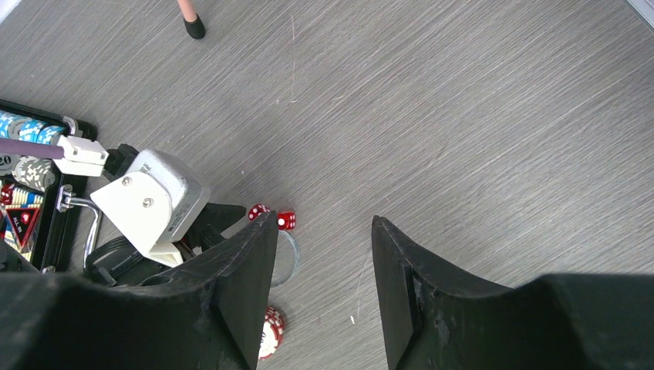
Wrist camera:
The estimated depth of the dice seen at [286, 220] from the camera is thirteen inches.
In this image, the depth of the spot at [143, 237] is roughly eight inches.
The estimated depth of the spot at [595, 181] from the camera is eleven inches.
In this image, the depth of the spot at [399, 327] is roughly four inches.
